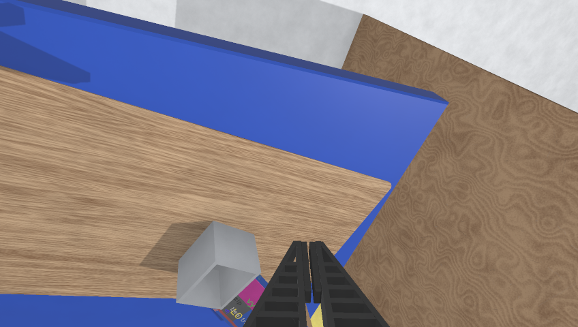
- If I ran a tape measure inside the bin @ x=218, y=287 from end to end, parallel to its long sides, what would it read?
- 0.064 m
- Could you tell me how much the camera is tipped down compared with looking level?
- 50°
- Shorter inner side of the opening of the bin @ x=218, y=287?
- 0.045 m
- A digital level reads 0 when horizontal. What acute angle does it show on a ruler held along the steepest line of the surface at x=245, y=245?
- 90°
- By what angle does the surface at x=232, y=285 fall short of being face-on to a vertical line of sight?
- 90°
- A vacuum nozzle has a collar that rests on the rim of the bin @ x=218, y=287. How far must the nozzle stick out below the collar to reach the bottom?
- 0.045 m
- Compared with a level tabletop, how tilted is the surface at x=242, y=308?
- 29°
